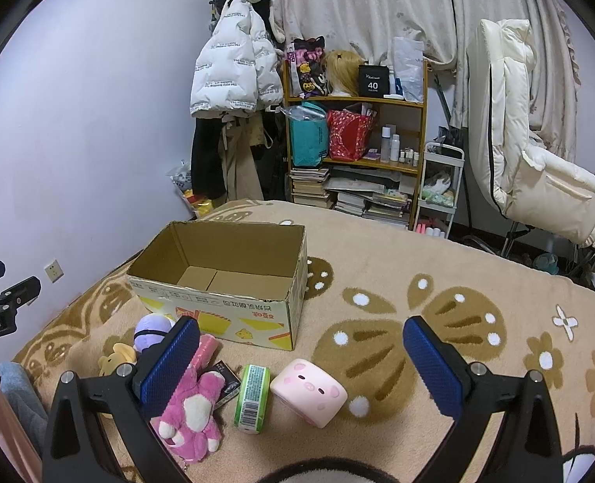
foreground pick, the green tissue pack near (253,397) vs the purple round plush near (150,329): The green tissue pack.
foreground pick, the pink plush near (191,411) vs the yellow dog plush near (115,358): The pink plush.
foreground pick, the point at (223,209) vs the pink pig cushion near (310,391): The pink pig cushion near (310,391).
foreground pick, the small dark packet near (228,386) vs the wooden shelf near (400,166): The small dark packet.
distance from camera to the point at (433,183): 40 in.
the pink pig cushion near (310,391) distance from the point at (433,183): 44 in.
